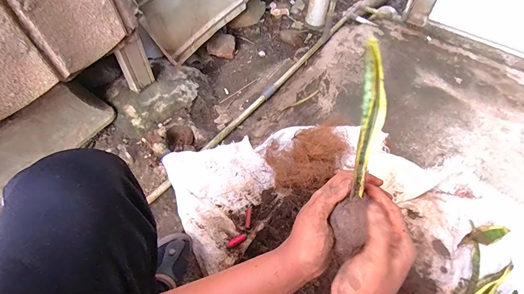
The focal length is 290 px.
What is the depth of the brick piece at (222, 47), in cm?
118.8
